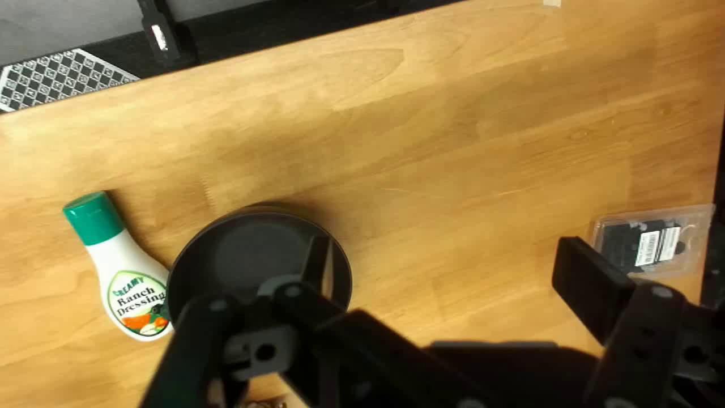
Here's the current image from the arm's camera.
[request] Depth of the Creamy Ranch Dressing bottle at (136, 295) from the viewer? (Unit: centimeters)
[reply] 38.5 cm
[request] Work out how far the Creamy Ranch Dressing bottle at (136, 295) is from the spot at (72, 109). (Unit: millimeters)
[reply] 173 mm
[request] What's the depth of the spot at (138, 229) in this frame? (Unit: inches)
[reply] 16.0 in
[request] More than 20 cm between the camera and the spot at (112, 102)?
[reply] Yes
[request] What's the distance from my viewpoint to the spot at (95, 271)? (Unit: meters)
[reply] 0.408 m
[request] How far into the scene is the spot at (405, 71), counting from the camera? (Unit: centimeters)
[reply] 42.2 cm
